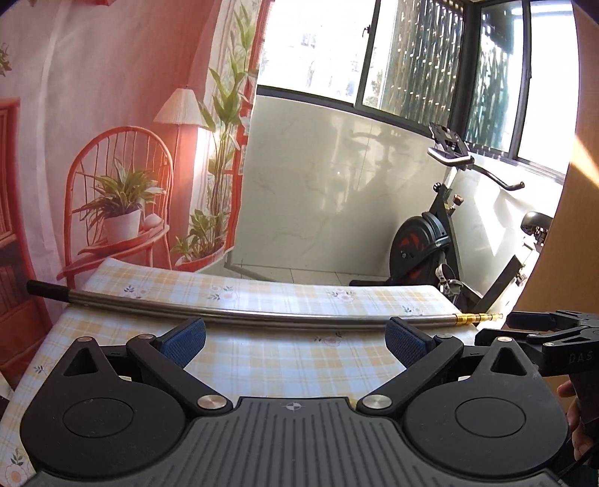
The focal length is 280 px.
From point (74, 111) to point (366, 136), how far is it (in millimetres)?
1410

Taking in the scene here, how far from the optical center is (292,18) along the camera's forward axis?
3.819 feet

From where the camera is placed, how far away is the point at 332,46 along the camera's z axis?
1278mm

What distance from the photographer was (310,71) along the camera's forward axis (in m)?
1.347

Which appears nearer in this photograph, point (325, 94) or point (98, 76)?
point (98, 76)

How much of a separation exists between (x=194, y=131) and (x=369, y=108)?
1086mm

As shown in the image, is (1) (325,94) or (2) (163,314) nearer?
(2) (163,314)

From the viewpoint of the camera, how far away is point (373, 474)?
3.7 cm

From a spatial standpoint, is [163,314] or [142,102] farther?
[142,102]

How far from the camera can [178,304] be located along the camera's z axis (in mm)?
462

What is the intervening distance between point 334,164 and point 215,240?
0.767 meters

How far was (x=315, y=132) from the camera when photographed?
139.4cm

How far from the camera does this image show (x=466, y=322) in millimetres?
588

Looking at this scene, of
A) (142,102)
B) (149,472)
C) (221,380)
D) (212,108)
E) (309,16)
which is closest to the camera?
(149,472)

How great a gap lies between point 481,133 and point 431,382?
1922 millimetres

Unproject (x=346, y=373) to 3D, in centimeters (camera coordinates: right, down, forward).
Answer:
(8.6, 19.6, 42.5)

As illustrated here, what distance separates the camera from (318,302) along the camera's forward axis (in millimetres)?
606

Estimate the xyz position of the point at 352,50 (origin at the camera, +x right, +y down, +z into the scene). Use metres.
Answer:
(0.340, -1.189, 1.297)

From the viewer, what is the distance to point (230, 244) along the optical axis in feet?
4.514

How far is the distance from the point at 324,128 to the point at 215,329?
1262 millimetres

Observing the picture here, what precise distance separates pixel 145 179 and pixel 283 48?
1.128m

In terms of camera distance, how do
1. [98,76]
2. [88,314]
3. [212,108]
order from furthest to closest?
[212,108] > [98,76] > [88,314]

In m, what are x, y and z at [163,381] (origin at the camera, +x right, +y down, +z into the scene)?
(-0.036, 0.035, 0.065)
